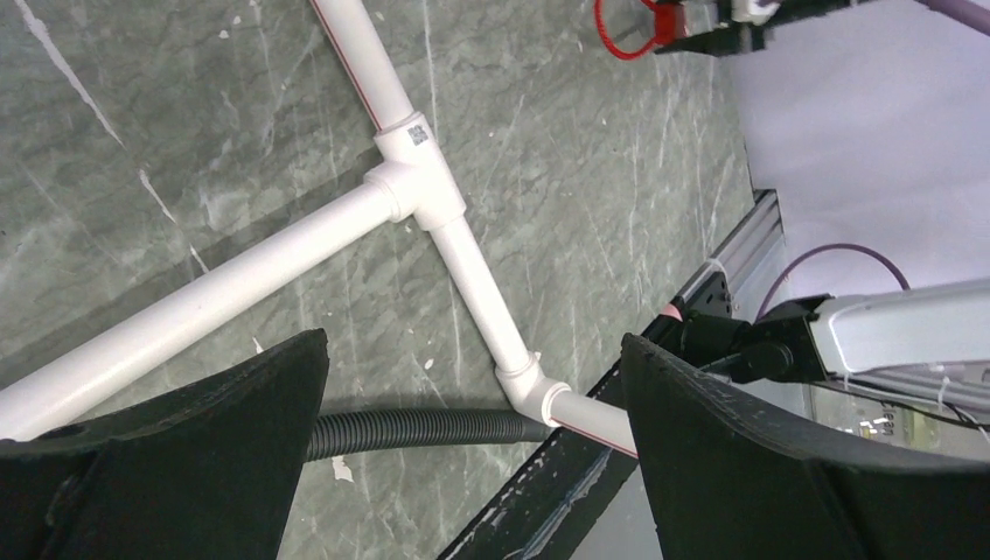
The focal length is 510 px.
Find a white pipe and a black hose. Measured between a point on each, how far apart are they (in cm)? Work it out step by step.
White pipe: at (74, 384), depth: about 20.7 cm
Black hose: at (373, 431), depth: about 30.4 cm
Gap across the image: about 11.2 cm
Depth gap = 30.4 - 20.7 = 9.7 cm
Total distance = sqrt(gap across the image^2 + depth gap^2) = sqrt(11.2^2 + 9.7^2) = 14.8 cm
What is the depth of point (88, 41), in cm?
22.1
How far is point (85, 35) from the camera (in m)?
0.220
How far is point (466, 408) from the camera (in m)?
0.360
